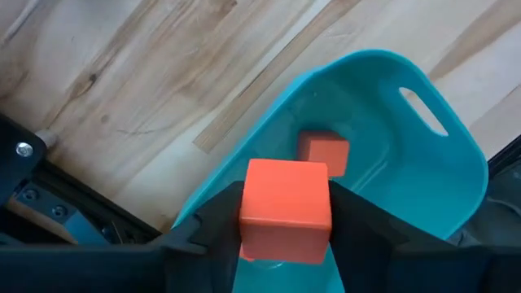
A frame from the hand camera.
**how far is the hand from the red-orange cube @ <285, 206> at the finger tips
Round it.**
Approximately 0.02 m.

